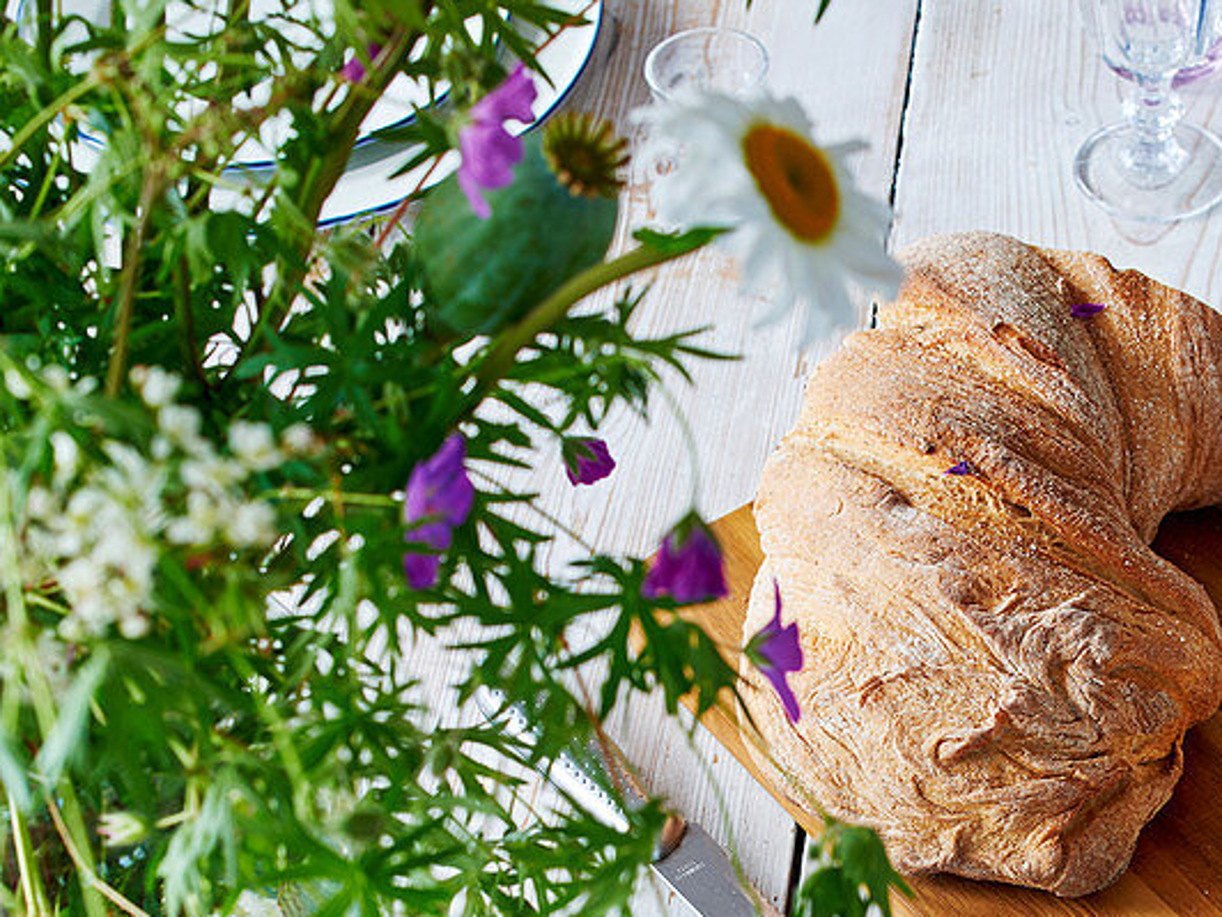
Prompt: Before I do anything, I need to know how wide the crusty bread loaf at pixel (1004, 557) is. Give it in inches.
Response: Something like 5.9 in.

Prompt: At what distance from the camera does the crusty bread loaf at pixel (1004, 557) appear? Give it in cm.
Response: About 111.9 cm.

